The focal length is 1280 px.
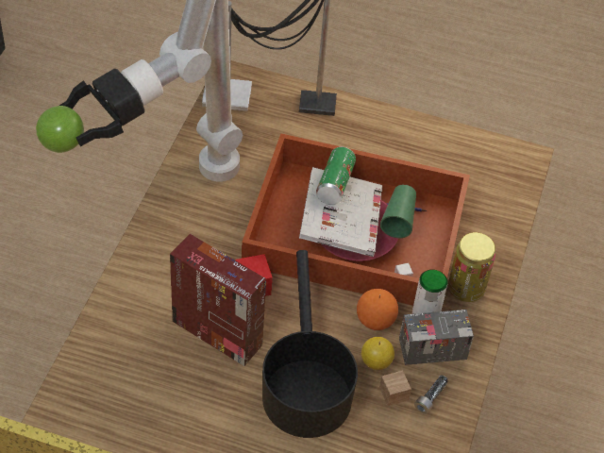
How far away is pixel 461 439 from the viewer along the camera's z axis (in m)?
2.319

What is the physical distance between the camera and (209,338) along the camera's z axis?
7.868 ft

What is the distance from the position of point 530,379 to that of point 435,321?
0.934 meters

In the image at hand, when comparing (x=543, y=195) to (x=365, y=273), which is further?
(x=543, y=195)

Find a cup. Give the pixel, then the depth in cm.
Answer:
[399, 212], 252.4 cm

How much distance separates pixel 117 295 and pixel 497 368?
1171 mm

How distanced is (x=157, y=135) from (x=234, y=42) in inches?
17.72

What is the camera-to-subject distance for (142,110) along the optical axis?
229.5 centimetres

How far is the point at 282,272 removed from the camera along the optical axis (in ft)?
8.273

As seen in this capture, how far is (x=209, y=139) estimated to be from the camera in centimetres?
259.0

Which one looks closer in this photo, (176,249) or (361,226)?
(176,249)

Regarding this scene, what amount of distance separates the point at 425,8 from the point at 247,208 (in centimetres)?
168.1

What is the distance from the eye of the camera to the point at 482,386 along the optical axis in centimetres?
239.3

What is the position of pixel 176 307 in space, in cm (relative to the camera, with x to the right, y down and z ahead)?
(-23.6, 15.1, 239.7)

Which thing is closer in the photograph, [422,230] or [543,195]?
[422,230]

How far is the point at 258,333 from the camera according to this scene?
2.365 metres

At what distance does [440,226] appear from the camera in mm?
2627

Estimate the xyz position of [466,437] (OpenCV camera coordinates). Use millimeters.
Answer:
(298, 382, 2322)

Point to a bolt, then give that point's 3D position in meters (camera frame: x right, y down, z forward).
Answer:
[430, 395], at (0.236, 0.310, 2.345)
